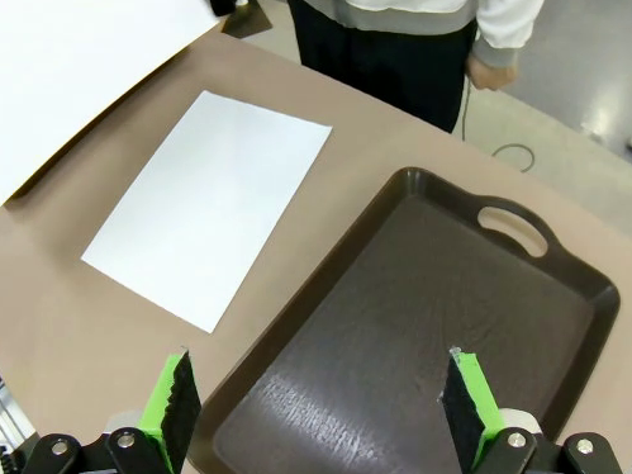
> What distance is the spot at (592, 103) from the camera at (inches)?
62.1
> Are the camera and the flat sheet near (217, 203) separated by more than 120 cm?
nope
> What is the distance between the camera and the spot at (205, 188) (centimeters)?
52.4
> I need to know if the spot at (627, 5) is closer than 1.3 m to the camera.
nope
